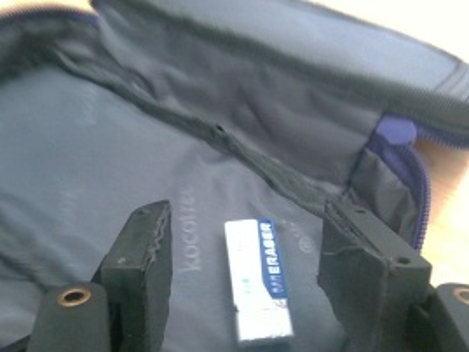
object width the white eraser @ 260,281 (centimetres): 1.8
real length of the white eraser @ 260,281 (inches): 1.7
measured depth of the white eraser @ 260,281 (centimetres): 12.8
